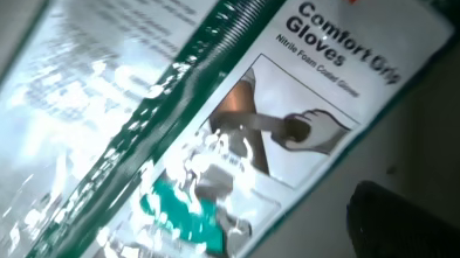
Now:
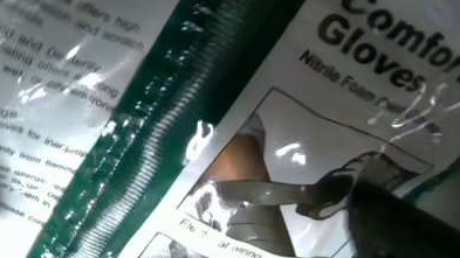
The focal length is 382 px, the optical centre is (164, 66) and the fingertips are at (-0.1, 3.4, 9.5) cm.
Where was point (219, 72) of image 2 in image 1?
[233, 42]
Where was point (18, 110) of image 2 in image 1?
[121, 54]
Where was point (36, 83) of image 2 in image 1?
[135, 38]
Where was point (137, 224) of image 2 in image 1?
[174, 136]
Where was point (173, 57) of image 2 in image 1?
[210, 31]
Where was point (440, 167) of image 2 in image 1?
[363, 125]
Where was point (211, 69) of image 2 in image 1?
[230, 40]
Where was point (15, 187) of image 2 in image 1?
[103, 107]
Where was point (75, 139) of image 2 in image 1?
[148, 76]
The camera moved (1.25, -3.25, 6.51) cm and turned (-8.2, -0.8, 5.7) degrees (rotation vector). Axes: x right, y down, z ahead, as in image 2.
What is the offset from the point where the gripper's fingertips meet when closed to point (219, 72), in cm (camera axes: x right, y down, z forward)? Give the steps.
Same point in image 1: (233, 42)
Lens distortion: small
Corrected for the turn = (233, 42) rotated by (8.2, 0.8, -5.7) degrees = (234, -21)
Parallax in y = -21 - 72 = -93 px
Pixels from centre = -21 - 66 = -87 px
Depth = (focal length × move down - pixels from centre × move ahead) / parallax = (382 × (-3.25) - (-87) × 6.51) / (-93) = (-1241.5 - (-566.37)) / (-93) = -675.13 / (-93) = 7.3 cm
Right of the camera = (x - centre x) × depth / focal length = (219 - 164) × 7.3 / 382 = 1.1 cm
Down from the camera = (y - centre y) × depth / focal length = (72 - 66) × 7.3 / 382 = 0.1 cm
From the fingertips = (right, down, depth) - fingertips = (1.1, 0.1, 7.3) - (-0.1, 3.4, 9.5) = (1.2, -3.3, -2.2) cm
Between the fingers? no
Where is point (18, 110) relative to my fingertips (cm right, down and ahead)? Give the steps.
Same point in image 1: (121, 54)
Lens distortion: small
Corrected for the turn = (121, 54) rotated by (8.2, 0.8, -5.7) degrees = (122, 3)
Parallax in y = 3 - 110 = -107 px
Pixels from centre = 3 - 66 = -63 px
Depth = (focal length × move down - pixels from centre × move ahead) / parallax = (382 × (-3.25) - (-63) × 6.51) / (-107) = (-1241.5 - (-410.13)) / (-107) = -831.37 / (-107) = 7.8 cm
Right of the camera = (x - centre x) × depth / focal length = (18 - 164) × 7.8 / 382 = -3.0 cm
Down from the camera = (y - centre y) × depth / focal length = (110 - 66) × 7.8 / 382 = 0.9 cm
From the fingertips = (right, down, depth) - fingertips = (-3.0, 0.9, 7.8) - (-0.1, 3.4, 9.5) = (-2.9, -2.5, -1.7) cm
Between the fingers? no
